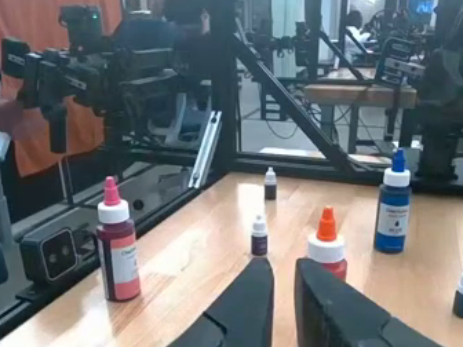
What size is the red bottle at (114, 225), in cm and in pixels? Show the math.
True span ≈ 11.9 cm
Opposite edges: (108, 178), (124, 301)
Span in pixels = sqrt((124 - 108)^2 + (301 - 178)^2) = 124 px
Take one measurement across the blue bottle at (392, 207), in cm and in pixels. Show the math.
True span ≈ 11.5 cm
Opposite edges: (389, 253), (397, 151)
Span in pixels = sqrt((397 - 389)^2 + (253 - 151)^2) = 102 px
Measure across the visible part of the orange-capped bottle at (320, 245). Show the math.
True span ≈ 2.6 cm
Opposite edges: (308, 247), (343, 242)
Span in pixels = sqrt((343 - 308)^2 + (247 - 242)^2) = 35 px
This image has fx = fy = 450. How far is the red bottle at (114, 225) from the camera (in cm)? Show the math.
Depth = focal length * true span / span in pixels = 450 * 11.9 / 124 = 43.2 cm
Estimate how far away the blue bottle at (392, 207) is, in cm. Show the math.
Depth = focal length * true span / span in pixels = 450 * 11.5 / 102 = 50.7 cm
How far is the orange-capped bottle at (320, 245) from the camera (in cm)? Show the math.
Depth = focal length * true span / span in pixels = 450 * 2.6 / 35 = 33.4 cm
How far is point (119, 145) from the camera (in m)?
0.895
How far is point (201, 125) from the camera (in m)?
0.802
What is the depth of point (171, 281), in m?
0.462
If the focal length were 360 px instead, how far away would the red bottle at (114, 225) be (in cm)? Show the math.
Depth = focal length * true span / span in pixels = 360 * 11.9 / 124 = 34.5 cm
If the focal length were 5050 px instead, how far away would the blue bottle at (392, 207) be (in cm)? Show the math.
Depth = focal length * true span / span in pixels = 5050 * 11.5 / 102 = 569.4 cm
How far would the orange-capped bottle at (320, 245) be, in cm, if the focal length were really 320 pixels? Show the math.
Depth = focal length * true span / span in pixels = 320 * 2.6 / 35 = 23.8 cm
